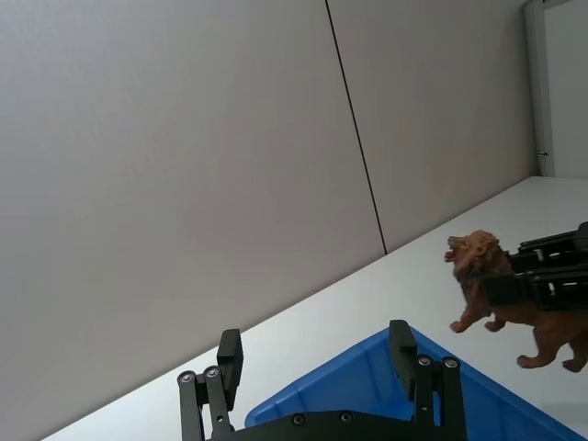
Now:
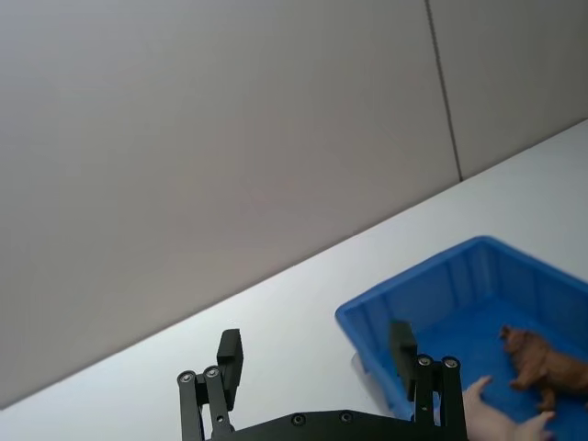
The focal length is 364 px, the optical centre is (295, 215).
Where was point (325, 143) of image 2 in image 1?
[250, 219]
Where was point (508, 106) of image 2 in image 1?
[425, 185]
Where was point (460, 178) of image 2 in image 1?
[385, 251]
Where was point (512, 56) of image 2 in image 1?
[425, 141]
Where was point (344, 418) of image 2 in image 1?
on the gripper
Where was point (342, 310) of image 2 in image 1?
[254, 414]
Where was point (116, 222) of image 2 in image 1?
[1, 307]
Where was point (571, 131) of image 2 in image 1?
[480, 209]
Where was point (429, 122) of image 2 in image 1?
[353, 199]
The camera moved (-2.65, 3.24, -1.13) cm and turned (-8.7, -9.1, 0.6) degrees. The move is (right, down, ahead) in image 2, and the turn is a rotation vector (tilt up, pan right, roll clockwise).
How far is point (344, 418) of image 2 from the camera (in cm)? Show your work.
In image 1: it moves with the camera, so can't triangulate
Estimated depth: about 13.0 cm
